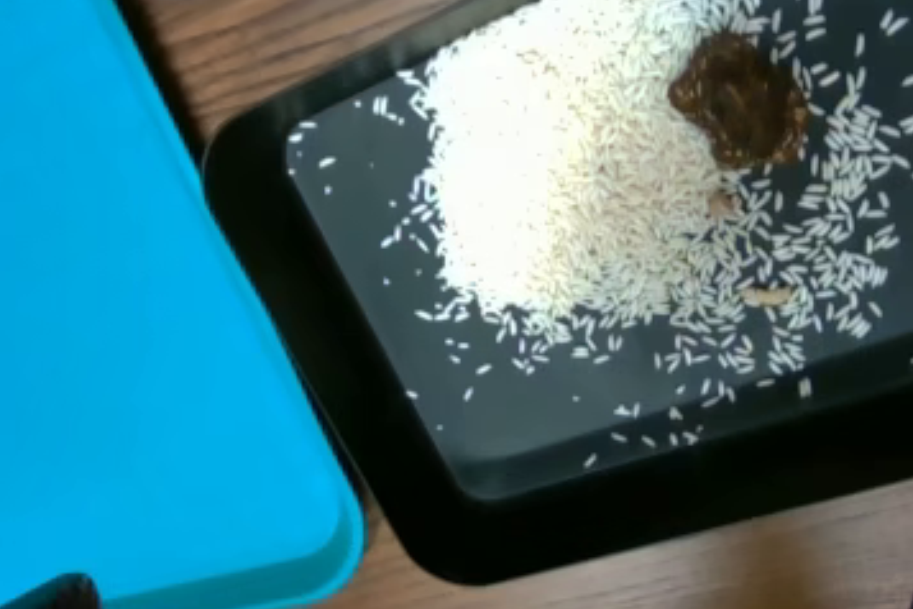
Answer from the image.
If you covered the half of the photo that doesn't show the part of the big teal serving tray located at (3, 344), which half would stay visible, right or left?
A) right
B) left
B
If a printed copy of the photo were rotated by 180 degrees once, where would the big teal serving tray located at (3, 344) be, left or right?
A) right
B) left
A
